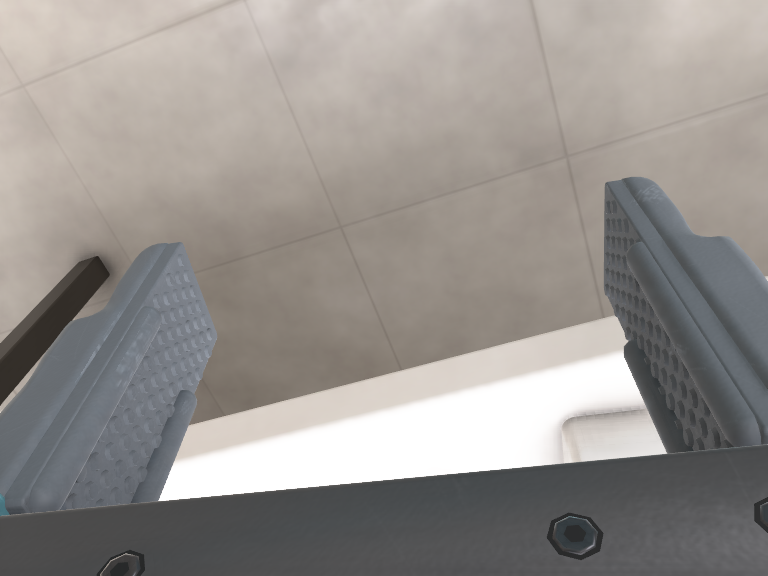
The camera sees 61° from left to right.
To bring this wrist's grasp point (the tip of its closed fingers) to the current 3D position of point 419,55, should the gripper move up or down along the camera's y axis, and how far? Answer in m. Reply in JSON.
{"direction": "up", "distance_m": 0.352}

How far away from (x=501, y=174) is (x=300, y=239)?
370 millimetres

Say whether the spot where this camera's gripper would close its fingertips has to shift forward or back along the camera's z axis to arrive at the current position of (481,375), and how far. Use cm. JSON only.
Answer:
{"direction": "forward", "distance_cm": 28.0}

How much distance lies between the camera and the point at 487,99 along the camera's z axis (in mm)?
1036

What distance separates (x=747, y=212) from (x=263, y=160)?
0.82m

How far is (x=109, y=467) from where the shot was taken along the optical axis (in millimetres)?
110

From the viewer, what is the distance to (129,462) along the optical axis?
116mm

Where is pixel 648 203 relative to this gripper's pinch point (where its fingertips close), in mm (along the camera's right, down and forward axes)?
(49, -11, -26)

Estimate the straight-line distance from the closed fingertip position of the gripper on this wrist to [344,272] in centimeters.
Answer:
105.4

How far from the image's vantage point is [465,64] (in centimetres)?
101.1

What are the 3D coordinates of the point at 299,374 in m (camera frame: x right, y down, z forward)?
(-0.171, 0.175, 1.327)

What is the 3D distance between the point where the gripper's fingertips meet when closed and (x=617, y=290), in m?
0.05

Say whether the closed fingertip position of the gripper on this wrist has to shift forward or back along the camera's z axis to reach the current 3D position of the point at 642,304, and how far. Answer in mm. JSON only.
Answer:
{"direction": "back", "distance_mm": 33}

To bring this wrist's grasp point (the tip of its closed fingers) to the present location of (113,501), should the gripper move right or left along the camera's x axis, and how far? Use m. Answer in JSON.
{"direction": "left", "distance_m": 0.048}

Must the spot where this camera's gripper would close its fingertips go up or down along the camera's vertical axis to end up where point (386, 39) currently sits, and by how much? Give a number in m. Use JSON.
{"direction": "up", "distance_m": 0.373}

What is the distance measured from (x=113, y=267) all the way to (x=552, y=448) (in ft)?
3.30

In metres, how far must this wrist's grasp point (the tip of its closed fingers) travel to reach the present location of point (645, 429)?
0.31

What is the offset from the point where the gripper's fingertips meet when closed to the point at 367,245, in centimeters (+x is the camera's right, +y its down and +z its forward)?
(-3.2, -7.1, 102.1)

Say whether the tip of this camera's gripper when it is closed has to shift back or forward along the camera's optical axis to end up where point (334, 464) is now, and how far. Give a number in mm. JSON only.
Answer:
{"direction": "forward", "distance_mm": 304}

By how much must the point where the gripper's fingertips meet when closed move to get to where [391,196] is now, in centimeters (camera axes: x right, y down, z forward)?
(1.0, -15.2, 97.2)
